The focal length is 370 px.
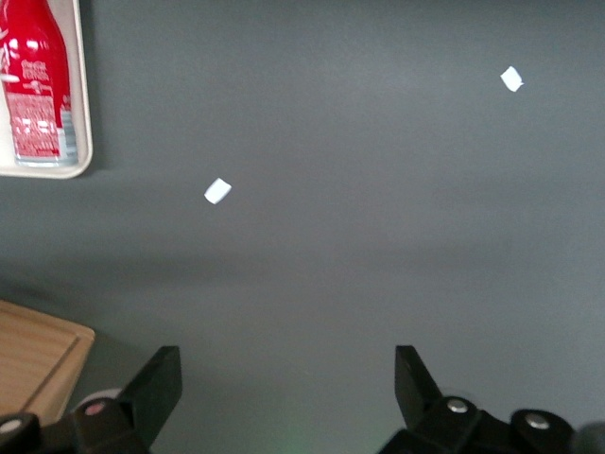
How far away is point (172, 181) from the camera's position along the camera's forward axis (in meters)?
0.411

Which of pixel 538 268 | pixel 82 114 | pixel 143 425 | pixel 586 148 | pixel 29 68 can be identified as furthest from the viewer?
pixel 538 268

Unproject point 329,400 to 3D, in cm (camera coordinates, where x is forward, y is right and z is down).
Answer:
(55.1, 3.4, 26.3)

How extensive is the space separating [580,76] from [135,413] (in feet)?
1.894

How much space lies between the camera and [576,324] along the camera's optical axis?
58.5 cm

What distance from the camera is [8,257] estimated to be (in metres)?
0.410

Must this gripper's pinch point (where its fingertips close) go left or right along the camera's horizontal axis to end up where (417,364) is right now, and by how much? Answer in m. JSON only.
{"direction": "right", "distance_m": 0.046}

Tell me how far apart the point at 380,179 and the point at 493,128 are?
0.518 ft

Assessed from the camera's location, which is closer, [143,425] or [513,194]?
[143,425]

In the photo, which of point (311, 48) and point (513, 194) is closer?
point (311, 48)

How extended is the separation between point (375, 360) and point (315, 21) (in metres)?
0.456

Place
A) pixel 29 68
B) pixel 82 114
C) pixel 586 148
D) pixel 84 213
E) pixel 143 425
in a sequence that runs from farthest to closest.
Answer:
pixel 586 148
pixel 84 213
pixel 82 114
pixel 29 68
pixel 143 425

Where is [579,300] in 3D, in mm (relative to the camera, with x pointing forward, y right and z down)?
(568, 429, 115)

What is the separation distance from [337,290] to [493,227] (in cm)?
23.4

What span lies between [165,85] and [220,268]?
0.710ft

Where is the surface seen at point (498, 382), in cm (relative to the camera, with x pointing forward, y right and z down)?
(59.7, 31.7, 25.7)

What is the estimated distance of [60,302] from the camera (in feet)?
1.430

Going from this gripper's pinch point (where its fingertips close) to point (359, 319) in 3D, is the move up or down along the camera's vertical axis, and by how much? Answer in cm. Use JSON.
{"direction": "down", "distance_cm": 7.6}

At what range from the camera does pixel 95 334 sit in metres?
0.455

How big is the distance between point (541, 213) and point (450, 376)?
0.935 ft

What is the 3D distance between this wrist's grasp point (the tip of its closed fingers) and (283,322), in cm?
34.7

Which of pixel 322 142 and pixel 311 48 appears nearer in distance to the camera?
pixel 311 48

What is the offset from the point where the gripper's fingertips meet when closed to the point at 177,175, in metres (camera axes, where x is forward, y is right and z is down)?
(0.255, -0.137, -0.112)

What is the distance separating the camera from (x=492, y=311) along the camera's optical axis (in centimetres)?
54.7

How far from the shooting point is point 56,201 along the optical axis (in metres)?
0.400

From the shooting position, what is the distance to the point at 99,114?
381mm

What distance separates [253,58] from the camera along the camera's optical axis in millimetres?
385
